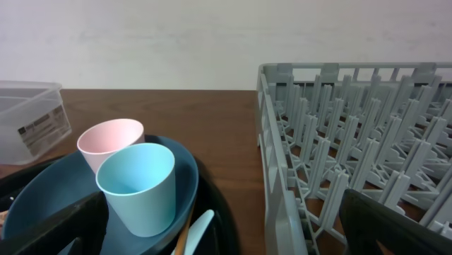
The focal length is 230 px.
fingertips to the dark blue plate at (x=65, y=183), forward component along the gripper's axis only in inches? Tell me briefly.
Answer:
6.3 in along the approach axis.
What's the lateral misalignment of the dark blue plate relative to the jaws in inches? Reply in plain English.
Answer:
8.0 in left to line up with the dark blue plate.
